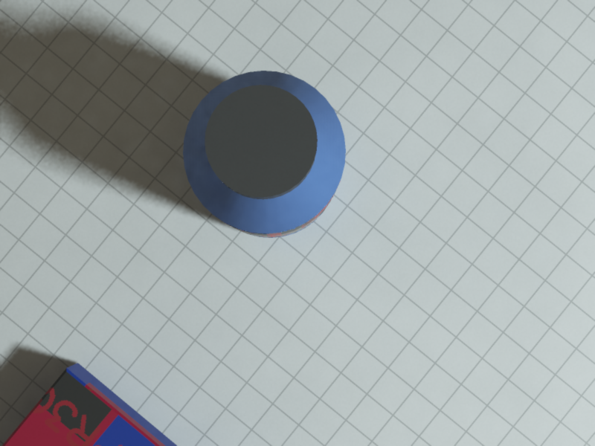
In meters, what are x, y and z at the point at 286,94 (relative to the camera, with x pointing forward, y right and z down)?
(0.382, -0.003, -0.034)

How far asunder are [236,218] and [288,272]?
92 mm

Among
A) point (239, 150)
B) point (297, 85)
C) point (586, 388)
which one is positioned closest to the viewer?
point (239, 150)

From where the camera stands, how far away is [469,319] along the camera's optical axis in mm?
501

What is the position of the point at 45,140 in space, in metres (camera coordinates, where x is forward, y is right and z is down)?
(0.503, -0.088, -0.029)

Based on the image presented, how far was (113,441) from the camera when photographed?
1.554 feet

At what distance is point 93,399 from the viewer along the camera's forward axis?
0.474 meters

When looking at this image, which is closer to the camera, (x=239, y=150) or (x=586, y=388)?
(x=239, y=150)

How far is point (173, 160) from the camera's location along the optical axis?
0.502 meters

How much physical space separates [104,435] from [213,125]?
0.140 meters

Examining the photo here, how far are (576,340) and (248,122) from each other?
6.92 inches

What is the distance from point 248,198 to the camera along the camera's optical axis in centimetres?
39.9

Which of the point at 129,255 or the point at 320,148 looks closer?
the point at 320,148

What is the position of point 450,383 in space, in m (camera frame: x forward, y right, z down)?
(0.500, 0.053, 0.056)

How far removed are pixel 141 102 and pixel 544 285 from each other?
0.155m

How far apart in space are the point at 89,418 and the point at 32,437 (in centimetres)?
2.0

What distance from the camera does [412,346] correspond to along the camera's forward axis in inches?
19.71

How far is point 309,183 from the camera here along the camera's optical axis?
0.402 m

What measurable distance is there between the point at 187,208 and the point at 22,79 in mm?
73

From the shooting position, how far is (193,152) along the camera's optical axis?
16.17 inches

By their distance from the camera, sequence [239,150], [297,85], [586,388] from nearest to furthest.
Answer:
[239,150]
[297,85]
[586,388]

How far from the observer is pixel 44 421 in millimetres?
474
